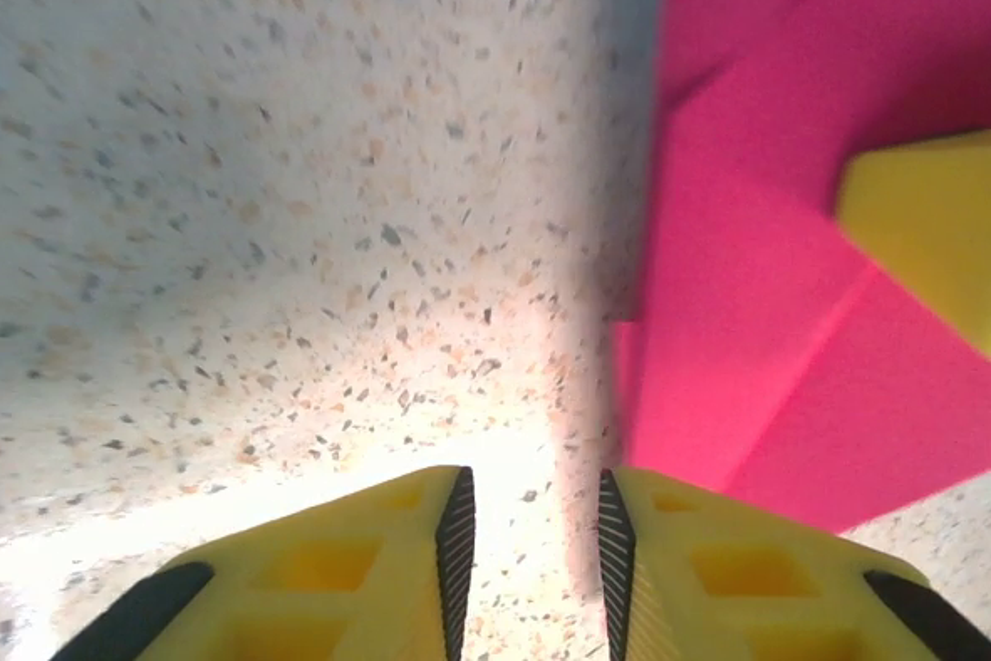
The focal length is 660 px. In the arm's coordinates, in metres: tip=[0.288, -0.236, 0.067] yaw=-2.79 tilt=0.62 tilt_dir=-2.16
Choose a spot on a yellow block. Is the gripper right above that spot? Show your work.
Yellow block: at (958, 215)
Where the gripper would land: (406, 385)
Error right in the image ~ 0.062 m
Error up in the image ~ 0.039 m
Image right, in the arm's axes = (cos(yaw), sin(yaw)) = (cos(-2.79), sin(-2.79)) = (-0.939, -0.344)
Image up, in the arm's axes = (-sin(yaw), cos(yaw)) = (0.344, -0.939)
Move = error right * image right + error up * image up = 0.062 * (-0.939, -0.344) + 0.039 * (0.344, -0.939) = (-0.045, -0.058) m
Goal = tip + move = (0.288, -0.236) + (-0.045, -0.058) = (0.243, -0.294) m
Length of the move = sqrt((-0.045)**2 + (-0.058)**2) = 0.073 m
Lined up (within 0.02 m)? 0.073 >= 0.02, so no
